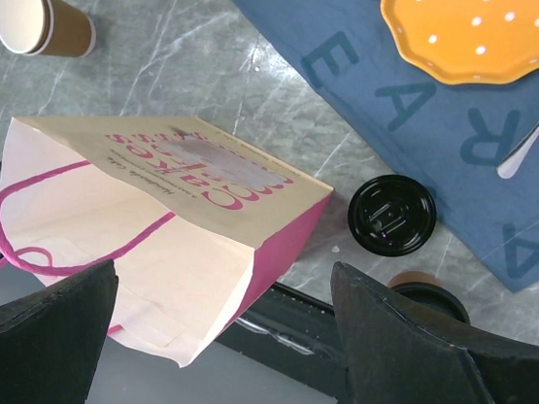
The lid @ (x=393, y=216) has a width of 8.9 cm.
The lid @ (x=393, y=216) sits 42.2 cm from the camera.
The camera sees the plate @ (x=462, y=37) at a depth of 37.4 cm.
The segment joining the lid @ (x=393, y=216) and the plate @ (x=462, y=37) has a length of 18.9 cm.
